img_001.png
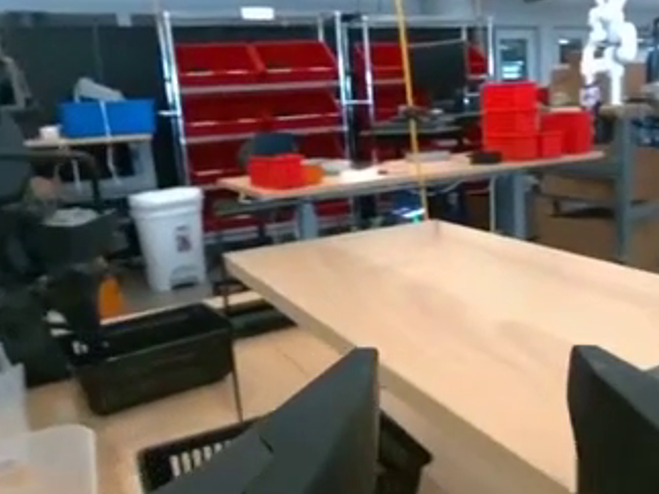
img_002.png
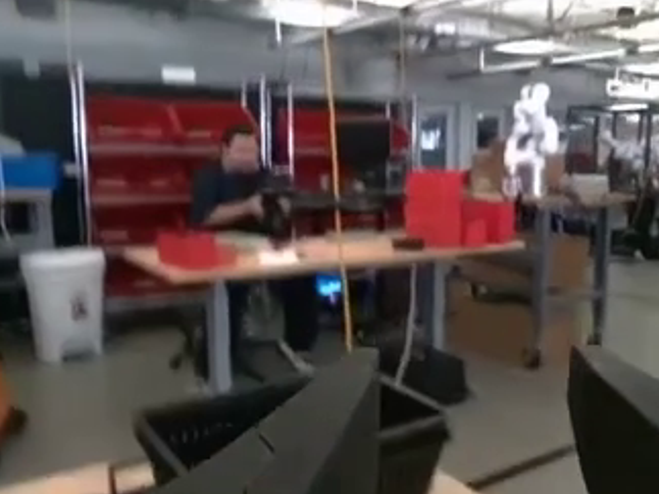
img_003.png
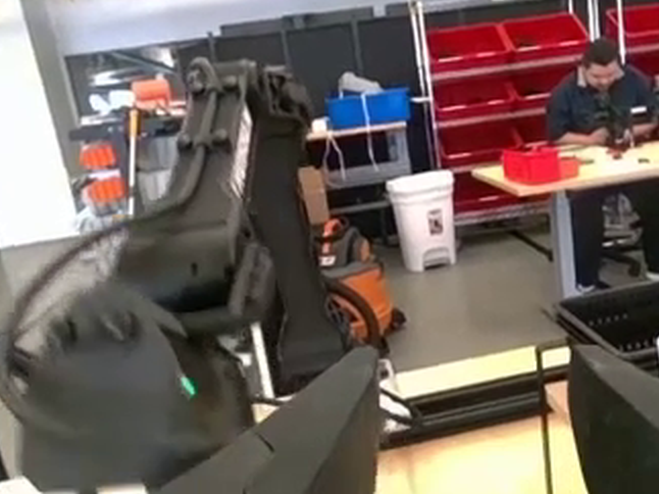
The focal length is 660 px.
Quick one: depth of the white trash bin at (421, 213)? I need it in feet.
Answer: 13 ft
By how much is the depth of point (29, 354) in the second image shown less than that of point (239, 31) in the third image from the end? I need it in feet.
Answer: 2 ft
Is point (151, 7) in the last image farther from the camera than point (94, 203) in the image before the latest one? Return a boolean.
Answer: True
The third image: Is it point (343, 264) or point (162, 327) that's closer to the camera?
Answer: Point (162, 327)
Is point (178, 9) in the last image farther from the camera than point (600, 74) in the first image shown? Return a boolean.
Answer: True
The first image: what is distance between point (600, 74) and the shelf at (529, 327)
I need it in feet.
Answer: 11 ft
